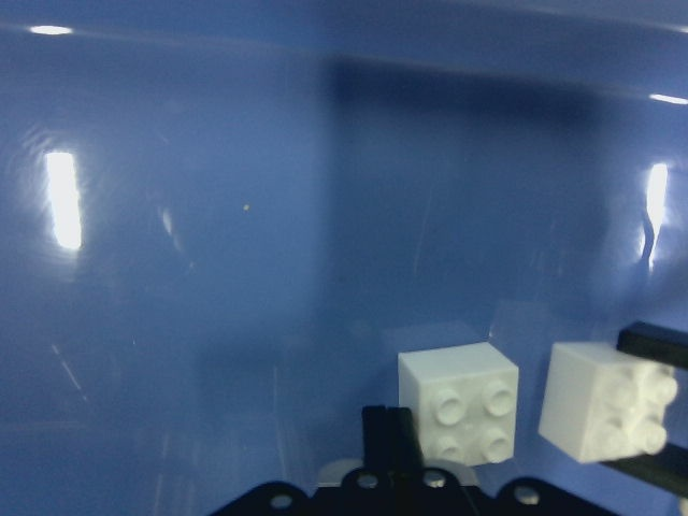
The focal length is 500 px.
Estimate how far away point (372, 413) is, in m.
0.151
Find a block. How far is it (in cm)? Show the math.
Position in the image: (459, 389)
Edges: (400, 404), (516, 404)
Size in pixels = 516 − 400 = 116 px
Real size ≈ 3.5 cm
Distance from the camera = focal length × real size / size in pixels = 500 × 3.5 / 116 = 15.1 cm
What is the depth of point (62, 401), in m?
0.141
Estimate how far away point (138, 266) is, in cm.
13.6
